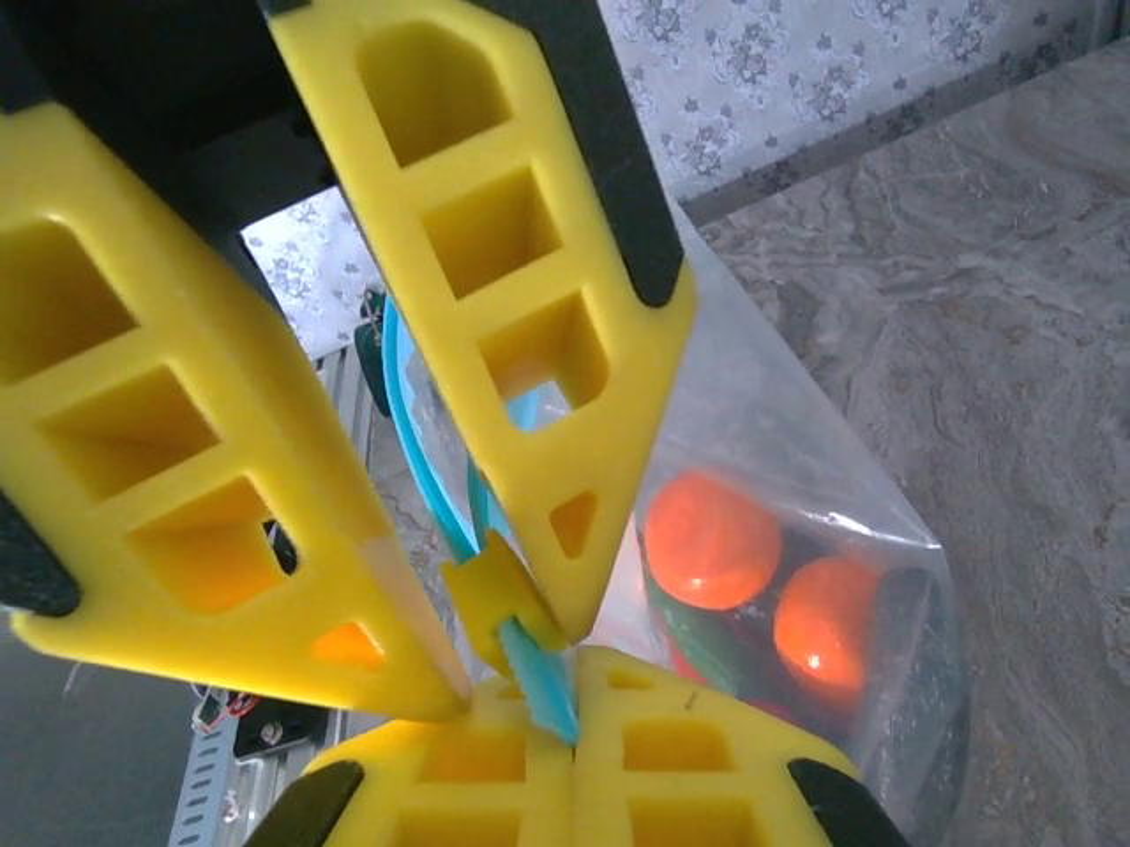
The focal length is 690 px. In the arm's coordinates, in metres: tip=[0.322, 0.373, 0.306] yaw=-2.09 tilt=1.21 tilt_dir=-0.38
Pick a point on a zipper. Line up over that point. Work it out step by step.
Zipper: at (534, 685)
Going straight down, the gripper lands at: (575, 685)
Gap right in the image ≈ 0.005 m (measured in the arm's xy plane; from this camera angle, the point appears left of the landing spot)
Gap up in the image ≈ -0.010 m
Image right, in the arm's axes = (cos(yaw), sin(yaw)) = (cos(-2.09), sin(-2.09)) = (-0.496, -0.868)
Image up, in the arm's axes = (-sin(yaw), cos(yaw)) = (0.868, -0.496)
Move = gap right * image right + gap up * image up = 0.005 * (-0.496, -0.868) + (-0.010) * (0.868, -0.496) = (-0.011, 0.001) m
Target = tip + move = (0.322, 0.373) + (-0.011, 0.001) = (0.311, 0.374) m
Distance to move = sqrt((-0.011)^2 + 0.001^2) = 0.011 m
Lined up already (within 0.02 m)? 0.011 < 0.02, so yes
